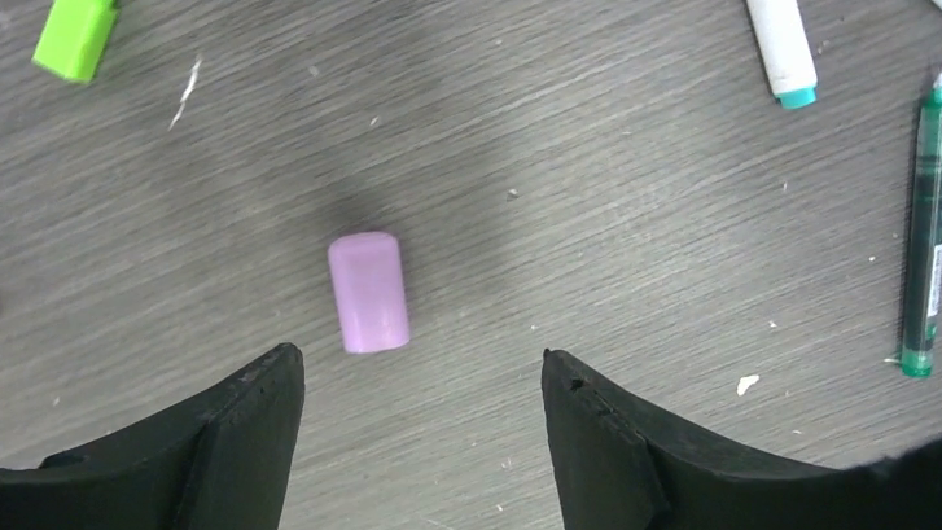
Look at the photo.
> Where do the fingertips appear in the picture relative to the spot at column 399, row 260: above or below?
Below.
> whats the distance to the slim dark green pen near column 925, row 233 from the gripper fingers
200 millimeters.
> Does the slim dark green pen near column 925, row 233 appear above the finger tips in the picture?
Yes.
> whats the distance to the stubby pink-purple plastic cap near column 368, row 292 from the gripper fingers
46 millimeters.
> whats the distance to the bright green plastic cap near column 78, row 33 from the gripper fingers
137 millimeters.
